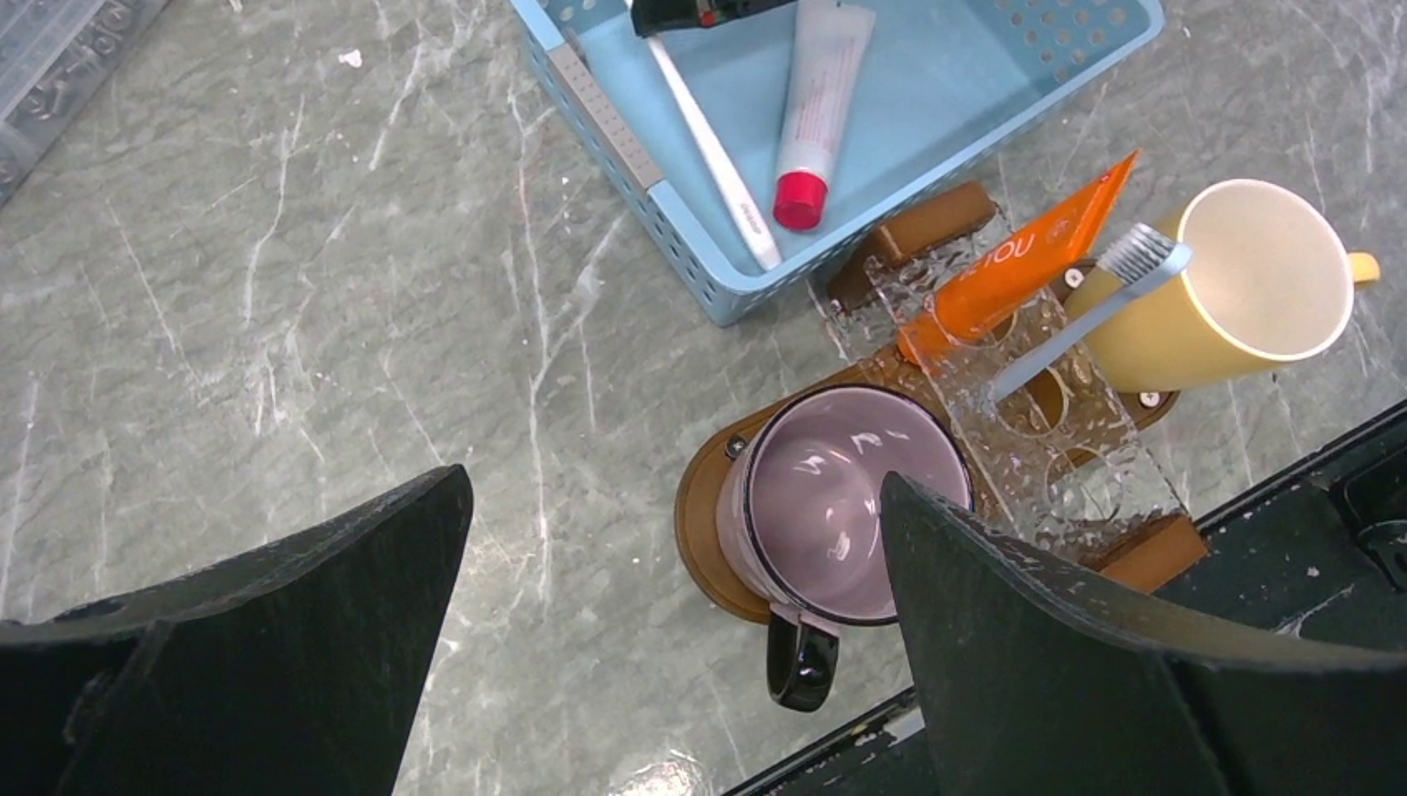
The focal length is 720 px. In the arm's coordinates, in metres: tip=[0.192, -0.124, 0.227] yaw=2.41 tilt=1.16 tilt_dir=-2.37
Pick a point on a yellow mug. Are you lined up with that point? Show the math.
Yellow mug: at (1253, 310)
Spot straight below the gripper: (618, 550)
Offset right in the picture ≈ 0.280 m
Offset up in the picture ≈ 0.107 m
Picture right, in the arm's axes = (cos(yaw), sin(yaw)) = (cos(2.41), sin(2.41)) = (-0.744, 0.668)
Picture up, in the arm's axes = (-sin(yaw), cos(yaw)) = (-0.668, -0.744)
Move = offset right · picture right + offset up · picture up = 0.280 · (-0.744, 0.668) + 0.107 · (-0.668, -0.744) = (-0.280, 0.107) m
Goal = tip + move = (0.192, -0.124) + (-0.280, 0.107) = (-0.088, -0.017) m
Distance to move = √((-0.280)² + 0.107²) = 0.300 m
Lined up (within 0.02 m)? 0.300 ≥ 0.02, so no
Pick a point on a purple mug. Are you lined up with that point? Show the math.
Purple mug: at (851, 431)
Spot straight below the gripper: (618, 550)
Offset right in the picture ≈ 0.095 m
Offset up in the picture ≈ 0.049 m
Picture right, in the arm's axes = (cos(yaw), sin(yaw)) = (cos(2.41), sin(2.41)) = (-0.744, 0.668)
Picture up, in the arm's axes = (-sin(yaw), cos(yaw)) = (-0.668, -0.744)
Move = offset right · picture right + offset up · picture up = 0.095 · (-0.744, 0.668) + 0.049 · (-0.668, -0.744) = (-0.103, 0.027) m
Goal = tip + move = (0.192, -0.124) + (-0.103, 0.027) = (0.089, -0.097) m
Distance to move = √((-0.103)² + 0.027²) = 0.106 m
Lined up (within 0.02 m)? 0.106 ≥ 0.02, so no
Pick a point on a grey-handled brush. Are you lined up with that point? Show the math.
Grey-handled brush: at (1145, 257)
Spot straight below the gripper: (618, 550)
Offset right in the picture ≈ 0.131 m
Offset up in the picture ≈ 0.070 m
Picture right, in the arm's axes = (cos(yaw), sin(yaw)) = (cos(2.41), sin(2.41)) = (-0.744, 0.668)
Picture up, in the arm's axes = (-sin(yaw), cos(yaw)) = (-0.668, -0.744)
Move = offset right · picture right + offset up · picture up = 0.131 · (-0.744, 0.668) + 0.070 · (-0.668, -0.744) = (-0.144, 0.035) m
Goal = tip + move = (0.192, -0.124) + (-0.144, 0.035) = (0.048, -0.089) m
Distance to move = √((-0.144)² + 0.035²) = 0.148 m
Lined up (within 0.02 m)? 0.148 ≥ 0.02, so no
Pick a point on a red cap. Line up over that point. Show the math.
Red cap: at (798, 206)
Spot straight below the gripper: (618, 550)
Offset right in the picture ≈ 0.086 m
Offset up in the picture ≈ 0.181 m
Picture right, in the arm's axes = (cos(yaw), sin(yaw)) = (cos(2.41), sin(2.41)) = (-0.744, 0.668)
Picture up, in the arm's axes = (-sin(yaw), cos(yaw)) = (-0.668, -0.744)
Move = offset right · picture right + offset up · picture up = 0.086 · (-0.744, 0.668) + 0.181 · (-0.668, -0.744) = (-0.185, -0.077) m
Goal = tip + move = (0.192, -0.124) + (-0.185, -0.077) = (0.007, -0.201) m
Distance to move = √((-0.185)² + (-0.077)²) = 0.200 m
Lined up to begin with (within 0.02 m)? 0.200 ≥ 0.02, so no
